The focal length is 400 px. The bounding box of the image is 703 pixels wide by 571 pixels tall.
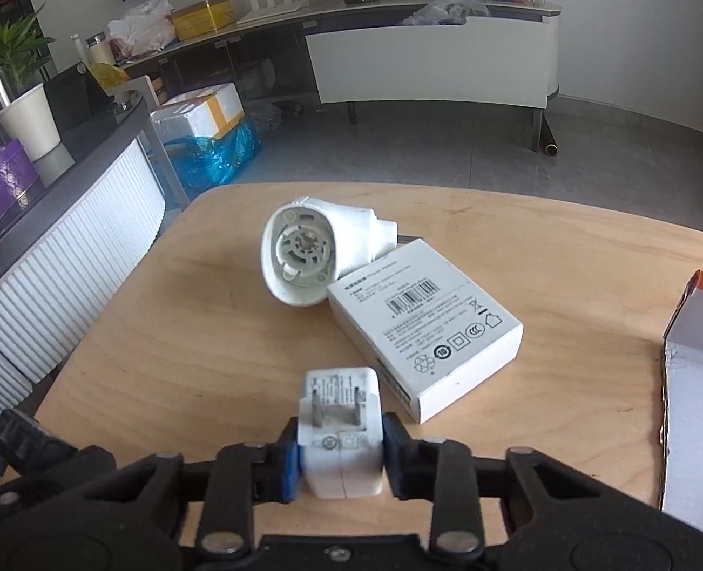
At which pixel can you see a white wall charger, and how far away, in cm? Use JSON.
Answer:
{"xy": [342, 437], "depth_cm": 11.1}

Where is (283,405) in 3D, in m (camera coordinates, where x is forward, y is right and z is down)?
(0.185, -0.033, 0.057)

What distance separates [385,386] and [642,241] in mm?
206

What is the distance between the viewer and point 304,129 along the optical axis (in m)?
1.395

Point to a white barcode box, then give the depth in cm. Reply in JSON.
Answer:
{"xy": [430, 329], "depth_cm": 16.8}

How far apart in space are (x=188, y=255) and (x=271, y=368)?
135 millimetres

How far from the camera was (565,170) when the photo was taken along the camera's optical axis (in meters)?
1.005

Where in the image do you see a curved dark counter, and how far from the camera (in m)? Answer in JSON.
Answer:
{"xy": [84, 156], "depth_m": 0.385}

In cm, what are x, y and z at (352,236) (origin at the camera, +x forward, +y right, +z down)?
(19.7, 0.1, -2.4)

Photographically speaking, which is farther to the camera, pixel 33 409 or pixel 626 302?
pixel 33 409

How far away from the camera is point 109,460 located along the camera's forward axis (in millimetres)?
119

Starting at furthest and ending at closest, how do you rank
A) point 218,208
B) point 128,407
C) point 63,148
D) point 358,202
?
point 63,148
point 218,208
point 358,202
point 128,407

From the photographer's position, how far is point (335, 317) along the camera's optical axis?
0.685 ft

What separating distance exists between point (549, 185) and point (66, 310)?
1.085 m

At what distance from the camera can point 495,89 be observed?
88.7 cm

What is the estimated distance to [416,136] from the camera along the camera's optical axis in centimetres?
123.3

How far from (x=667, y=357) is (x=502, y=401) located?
9.8 centimetres

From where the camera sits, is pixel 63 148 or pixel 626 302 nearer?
pixel 626 302

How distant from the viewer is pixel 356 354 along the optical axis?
0.199 meters

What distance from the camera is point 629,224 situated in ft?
0.777
